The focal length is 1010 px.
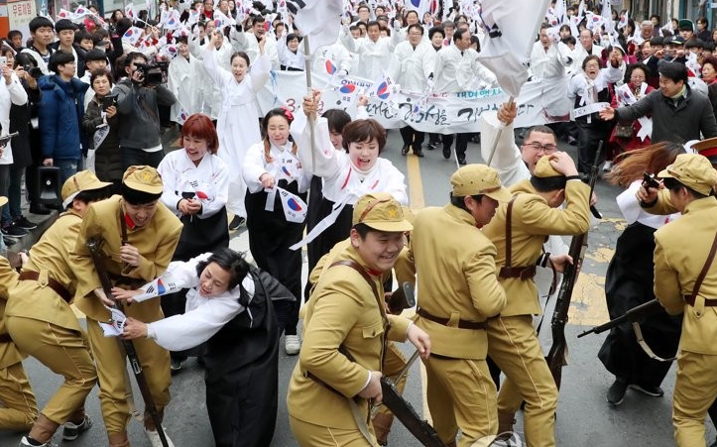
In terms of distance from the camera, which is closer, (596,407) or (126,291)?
(126,291)

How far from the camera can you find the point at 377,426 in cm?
525

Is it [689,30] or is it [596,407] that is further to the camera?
[689,30]

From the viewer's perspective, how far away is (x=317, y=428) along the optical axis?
4.00m

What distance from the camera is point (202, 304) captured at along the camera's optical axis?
16.3ft

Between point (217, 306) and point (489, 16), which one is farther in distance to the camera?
point (489, 16)

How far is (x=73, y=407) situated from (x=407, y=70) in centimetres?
1030

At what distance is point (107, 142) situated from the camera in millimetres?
8971

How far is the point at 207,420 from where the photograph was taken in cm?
593

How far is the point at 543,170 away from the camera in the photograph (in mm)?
5206

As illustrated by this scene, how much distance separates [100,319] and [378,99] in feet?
29.4

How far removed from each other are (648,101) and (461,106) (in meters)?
4.03

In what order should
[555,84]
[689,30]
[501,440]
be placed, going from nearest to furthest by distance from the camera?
1. [501,440]
2. [555,84]
3. [689,30]

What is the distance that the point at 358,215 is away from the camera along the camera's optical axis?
409cm

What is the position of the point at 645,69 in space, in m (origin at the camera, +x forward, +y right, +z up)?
(12.17, 3.43, 1.84)

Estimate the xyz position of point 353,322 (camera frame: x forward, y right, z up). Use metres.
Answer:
(3.94, -0.02, -0.39)

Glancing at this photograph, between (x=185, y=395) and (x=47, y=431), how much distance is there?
3.83 feet

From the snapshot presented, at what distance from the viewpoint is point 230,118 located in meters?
11.6

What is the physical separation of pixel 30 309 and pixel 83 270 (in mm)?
404

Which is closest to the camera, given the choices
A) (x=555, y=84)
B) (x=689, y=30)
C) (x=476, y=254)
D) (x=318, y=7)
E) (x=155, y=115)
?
(x=476, y=254)

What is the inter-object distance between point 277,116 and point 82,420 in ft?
8.38

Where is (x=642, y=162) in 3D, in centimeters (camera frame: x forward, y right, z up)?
(586, 163, 35)

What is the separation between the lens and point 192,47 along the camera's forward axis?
15.1 metres
